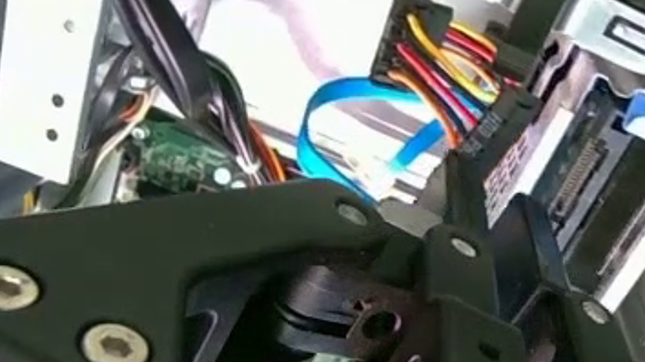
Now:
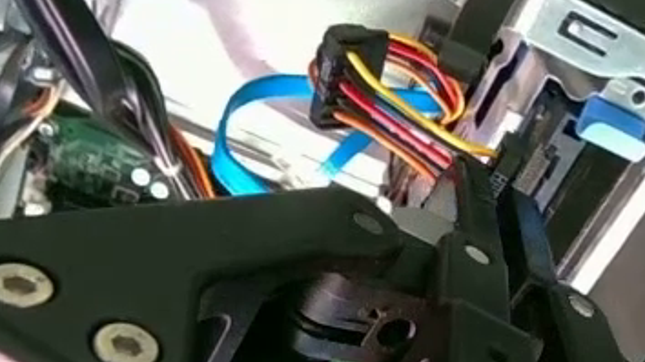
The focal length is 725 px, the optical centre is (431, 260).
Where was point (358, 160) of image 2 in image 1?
[421, 159]
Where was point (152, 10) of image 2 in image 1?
[238, 22]
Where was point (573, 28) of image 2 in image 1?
[617, 30]
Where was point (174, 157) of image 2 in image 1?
[254, 156]
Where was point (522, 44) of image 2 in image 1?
[574, 46]
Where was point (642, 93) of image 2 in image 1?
out of view
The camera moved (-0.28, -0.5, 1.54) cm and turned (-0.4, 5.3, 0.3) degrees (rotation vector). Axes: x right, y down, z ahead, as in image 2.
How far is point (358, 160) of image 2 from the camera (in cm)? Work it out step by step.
Match in image 1: (421, 159)
Lens distortion: small
Without the rotation = (421, 159) rotated by (0.4, -5.3, -0.3) degrees = (353, 153)
Parallax in y = 153 - 160 = -7 px, too small to triangulate
Depth by eye ≈ 31.0 cm
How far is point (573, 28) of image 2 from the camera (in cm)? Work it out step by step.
Match in image 1: (617, 30)
Lens distortion: small
Without the rotation = (617, 30) rotated by (0.4, -5.3, -0.3) degrees = (546, 28)
Parallax in x = 546 - 573 = -27 px
Pixels from centre = 546 - 431 = 115 px
Depth = (focal length * move right - pixels from centre * move ahead) / parallax = (725 * (-0.28) - 115 * 1.54) / (-27) = (-203 - 177.1) / (-27) = -380.1 / (-27) = 14.1 cm
